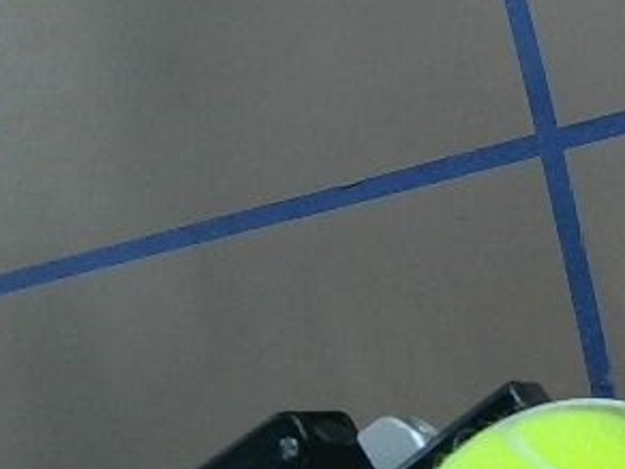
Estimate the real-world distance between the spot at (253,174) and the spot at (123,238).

0.077 m

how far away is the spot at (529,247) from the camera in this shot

0.418 m

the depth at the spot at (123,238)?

0.508 m

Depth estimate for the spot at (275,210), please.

0.473 m

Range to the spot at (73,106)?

0.527 m

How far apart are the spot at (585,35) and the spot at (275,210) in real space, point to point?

0.165 m

